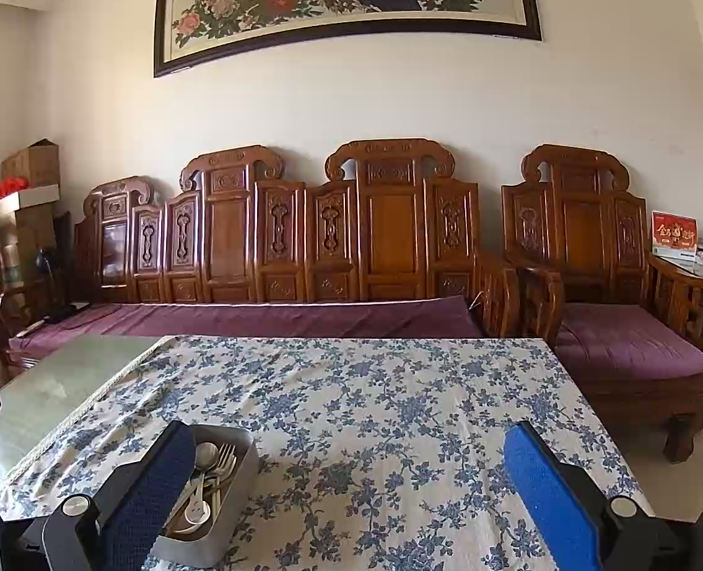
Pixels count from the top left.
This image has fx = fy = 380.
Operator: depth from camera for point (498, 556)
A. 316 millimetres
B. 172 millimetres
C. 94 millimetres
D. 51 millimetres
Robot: A
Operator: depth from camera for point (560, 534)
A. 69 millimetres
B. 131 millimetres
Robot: A
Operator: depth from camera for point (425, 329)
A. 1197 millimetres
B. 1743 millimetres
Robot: A
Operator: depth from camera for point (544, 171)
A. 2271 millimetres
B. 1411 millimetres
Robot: B
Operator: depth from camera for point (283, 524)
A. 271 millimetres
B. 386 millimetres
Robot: B
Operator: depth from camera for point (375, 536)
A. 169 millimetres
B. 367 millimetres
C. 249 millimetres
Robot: B
